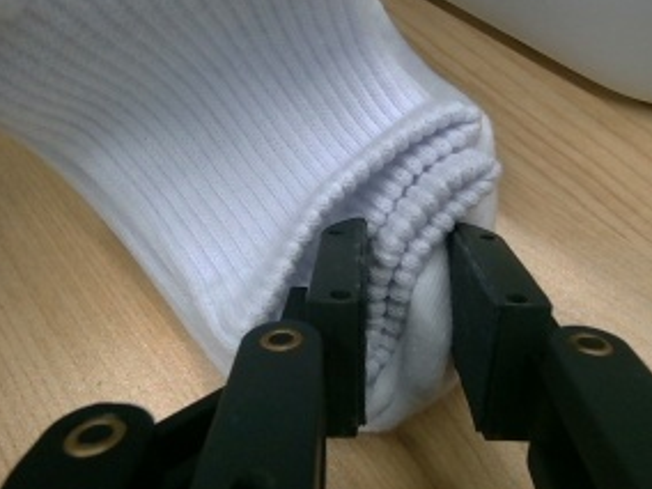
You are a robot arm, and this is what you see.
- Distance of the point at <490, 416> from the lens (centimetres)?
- ~7.3 cm
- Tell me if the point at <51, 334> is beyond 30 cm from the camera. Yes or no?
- No
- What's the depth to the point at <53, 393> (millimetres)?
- ~120 mm
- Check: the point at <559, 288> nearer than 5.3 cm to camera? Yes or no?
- No
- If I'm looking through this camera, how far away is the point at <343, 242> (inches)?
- ~3.5 in
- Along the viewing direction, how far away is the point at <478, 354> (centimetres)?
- ~7.5 cm
